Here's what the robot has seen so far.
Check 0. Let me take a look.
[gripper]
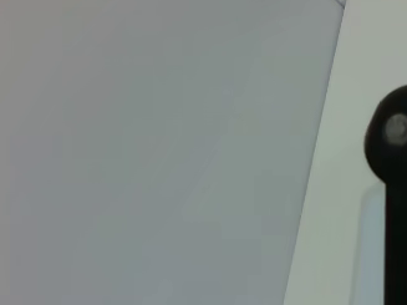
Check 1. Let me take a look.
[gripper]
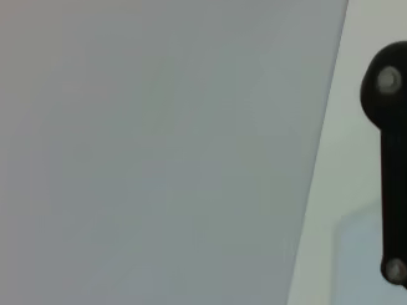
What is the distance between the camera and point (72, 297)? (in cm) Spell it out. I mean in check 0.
Forty-one centimetres.
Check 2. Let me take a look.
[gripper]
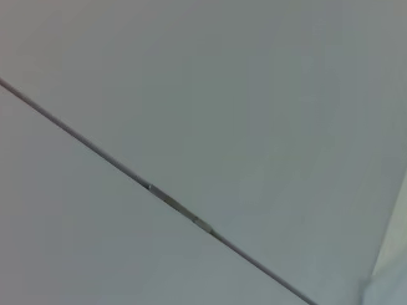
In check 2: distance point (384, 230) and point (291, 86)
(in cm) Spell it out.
Twelve centimetres.
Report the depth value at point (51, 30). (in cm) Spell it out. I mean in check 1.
Forty-seven centimetres.
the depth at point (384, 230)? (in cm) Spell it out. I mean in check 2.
Fifty-three centimetres.
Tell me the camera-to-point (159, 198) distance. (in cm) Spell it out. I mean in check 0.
Forty-seven centimetres.
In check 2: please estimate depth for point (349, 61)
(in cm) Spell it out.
Fifty-six centimetres.
